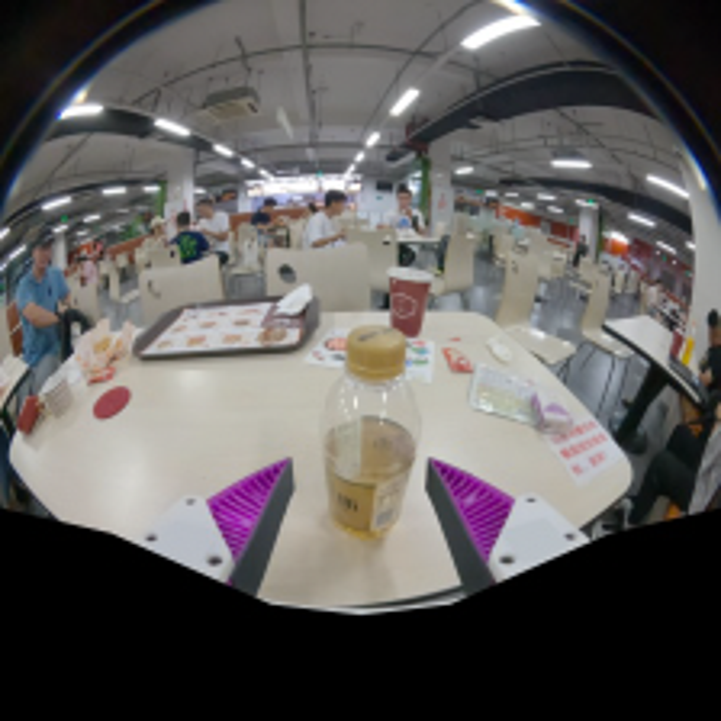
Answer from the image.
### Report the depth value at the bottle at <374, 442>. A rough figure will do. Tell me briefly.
The bottle at <374, 442> appears at a camera distance of 13 cm.

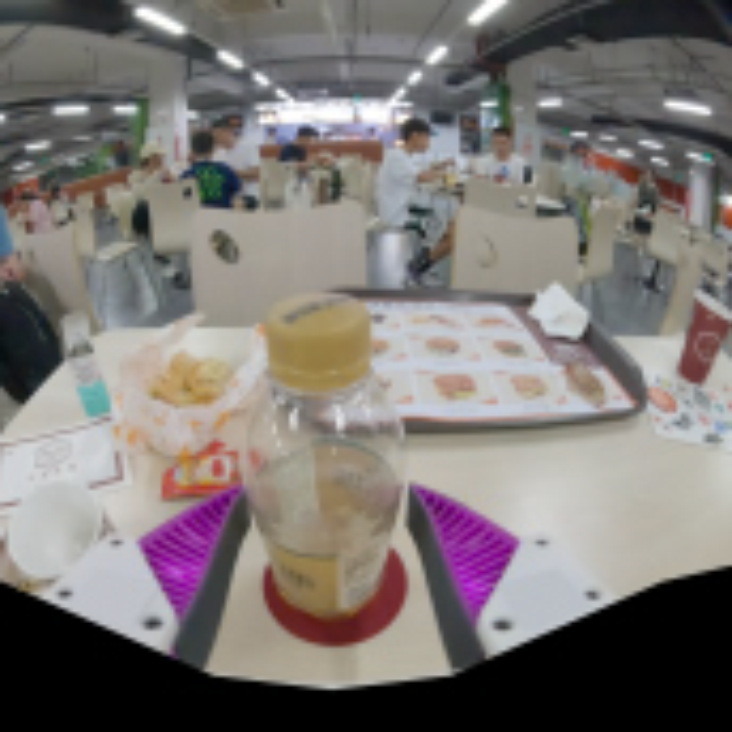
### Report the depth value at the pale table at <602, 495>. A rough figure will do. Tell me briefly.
The pale table at <602, 495> appears at a camera distance of 26 cm.

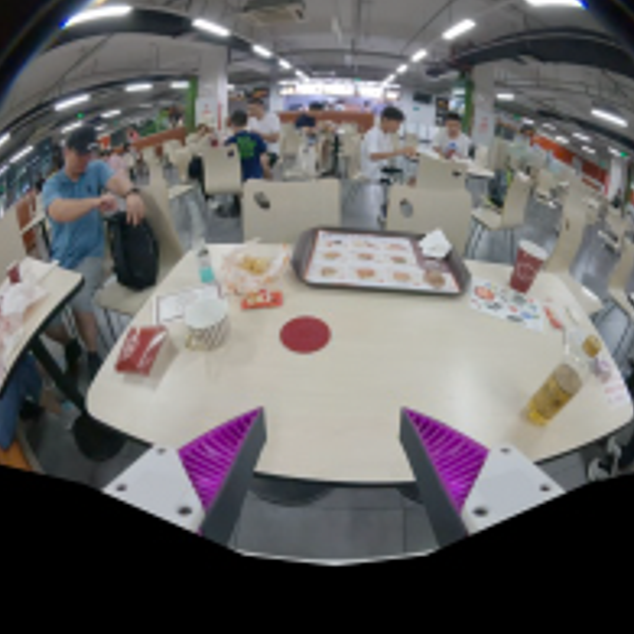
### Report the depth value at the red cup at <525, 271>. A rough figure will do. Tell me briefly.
The red cup at <525, 271> appears at a camera distance of 57 cm.

